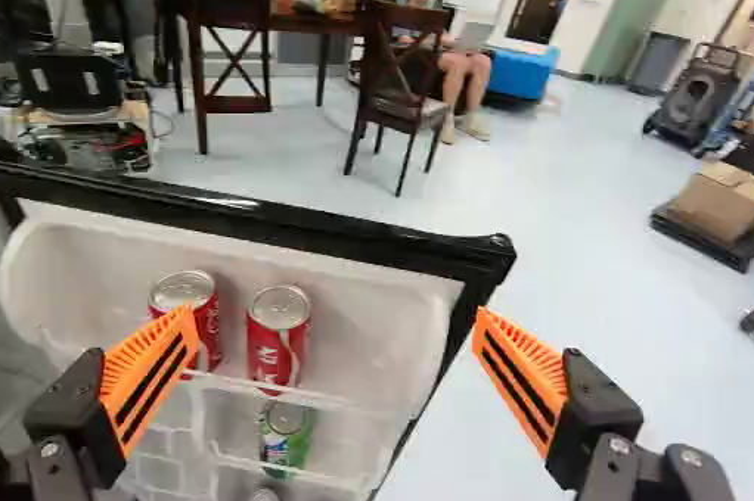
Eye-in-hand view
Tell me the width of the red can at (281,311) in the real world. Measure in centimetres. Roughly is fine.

I'd estimate 5 cm.

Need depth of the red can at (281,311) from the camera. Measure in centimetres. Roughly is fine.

It's roughly 30 cm from the lens.

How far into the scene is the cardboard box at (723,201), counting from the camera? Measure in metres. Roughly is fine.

It's about 1.90 m away.

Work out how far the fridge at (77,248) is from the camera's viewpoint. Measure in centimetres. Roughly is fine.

About 33 cm.

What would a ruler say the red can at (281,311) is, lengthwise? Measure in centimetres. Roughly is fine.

9 cm end to end.

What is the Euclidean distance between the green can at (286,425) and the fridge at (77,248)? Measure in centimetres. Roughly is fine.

I'd say 29 cm.

